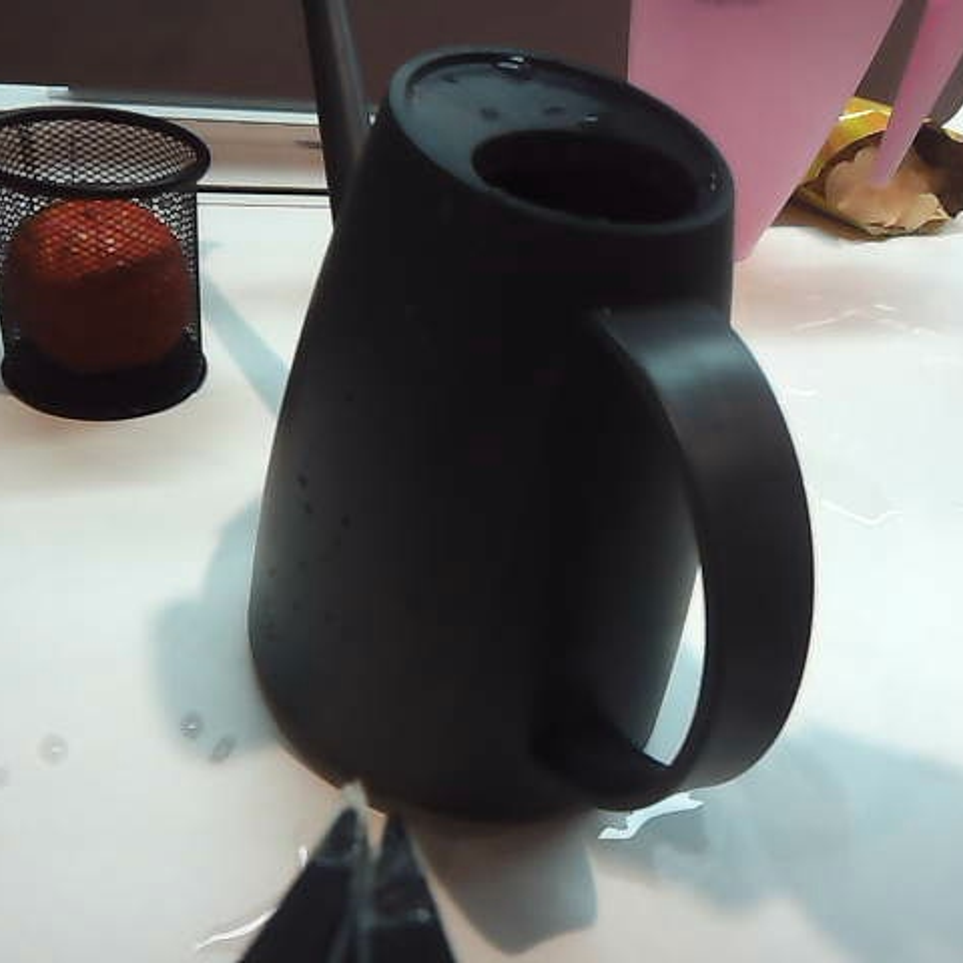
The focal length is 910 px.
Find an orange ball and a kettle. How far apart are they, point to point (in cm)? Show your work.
Orange ball: at (99, 261), depth ~ 33.8 cm
Kettle: at (478, 460), depth ~ 19.5 cm
Offset in the image plane ~ 15.7 cm
Depth offset = 33.8 - 19.5 = 14.3 cm
Distance = sqrt(offset in the image plane**2 + depth offset**2) = sqrt(15.7**2 + 14.3**2) = 21.2 cm
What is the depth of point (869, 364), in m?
0.50
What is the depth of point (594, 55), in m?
0.71
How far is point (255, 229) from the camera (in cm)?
52.6
